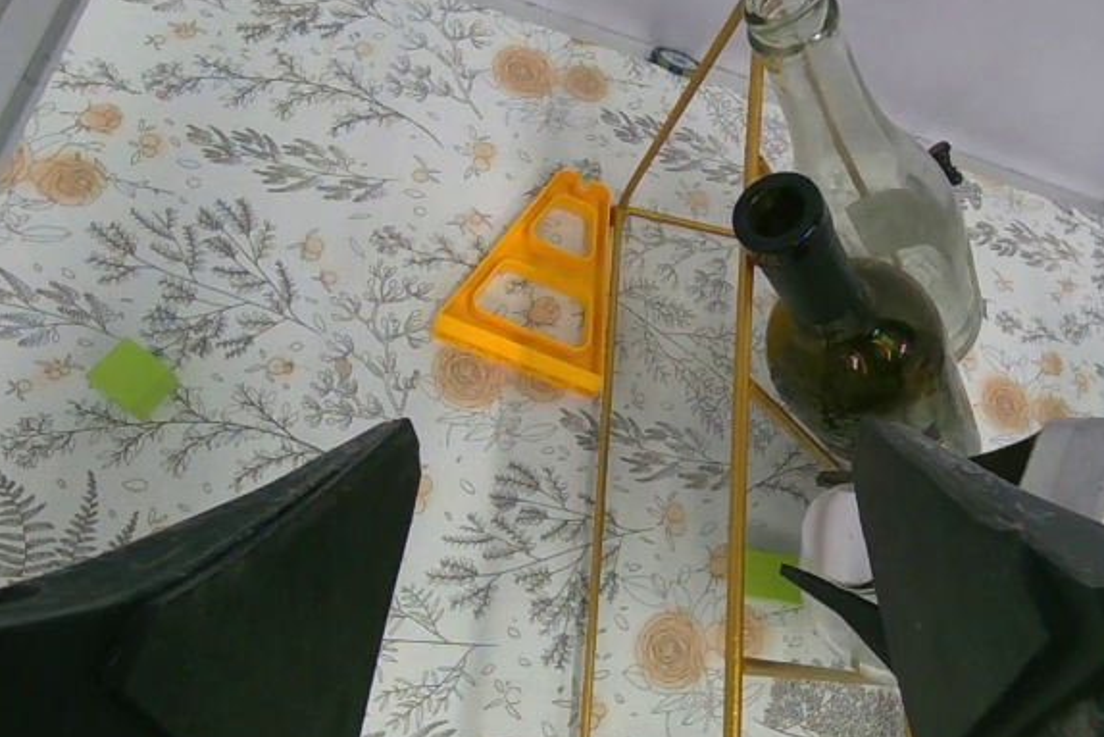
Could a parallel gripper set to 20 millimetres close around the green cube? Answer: no
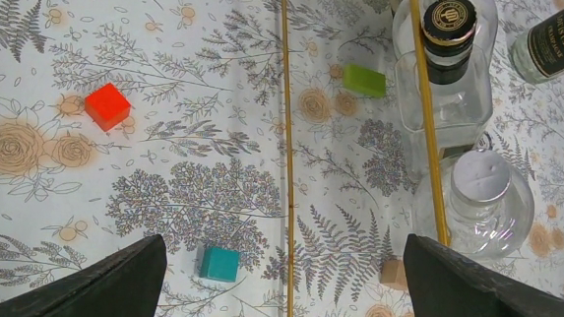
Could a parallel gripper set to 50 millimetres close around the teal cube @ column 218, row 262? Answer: yes
